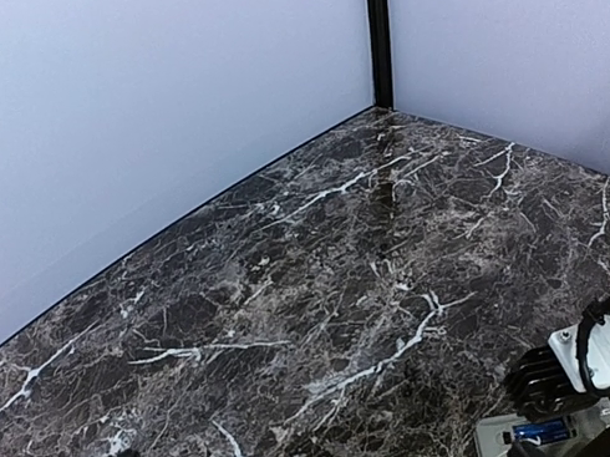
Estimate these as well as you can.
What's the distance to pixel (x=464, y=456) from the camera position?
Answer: It's about 28.2 centimeters away.
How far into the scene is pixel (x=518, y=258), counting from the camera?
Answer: Somewhere near 44.3 centimeters.
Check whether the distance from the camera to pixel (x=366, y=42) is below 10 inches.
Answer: no
